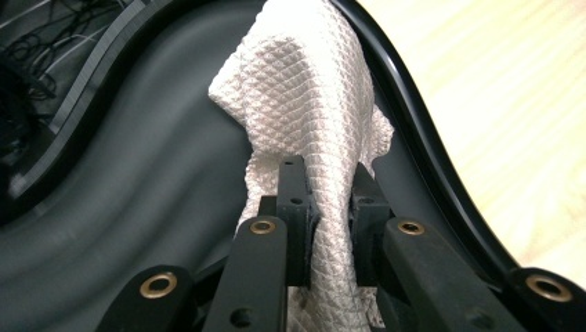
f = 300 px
Can you tell how far point (437, 96) is from the camera? Roughly is fine.
Around 332 millimeters
Can you tell how far point (539, 50) is from the camera? Roughly is fine.
Around 336 millimeters
Can you tell how far point (520, 87) is from the camera? Roughly is fine.
Around 320 millimeters
Can you tell how far point (326, 150) is from the camera? Roughly is fine.
Around 90 millimeters
